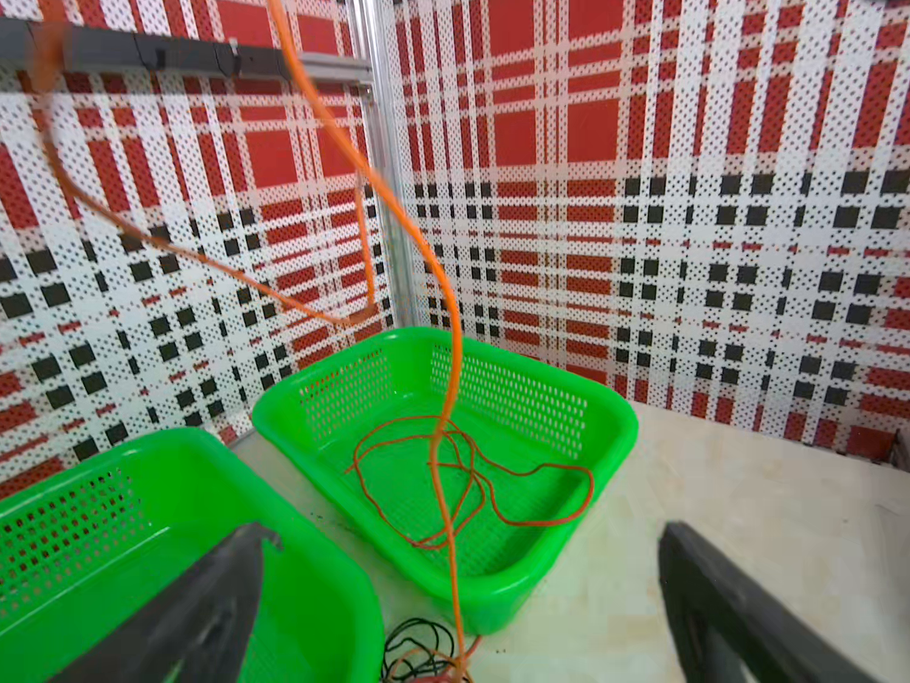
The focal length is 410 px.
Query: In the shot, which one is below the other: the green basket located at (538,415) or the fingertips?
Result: the fingertips
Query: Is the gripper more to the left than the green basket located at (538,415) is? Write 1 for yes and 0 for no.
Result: 1
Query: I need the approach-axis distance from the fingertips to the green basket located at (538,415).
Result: 32.1 cm
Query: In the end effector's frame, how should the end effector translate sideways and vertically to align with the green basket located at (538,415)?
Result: right: 9.7 cm, down: 23.2 cm
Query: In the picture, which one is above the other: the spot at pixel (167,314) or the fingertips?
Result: the spot at pixel (167,314)
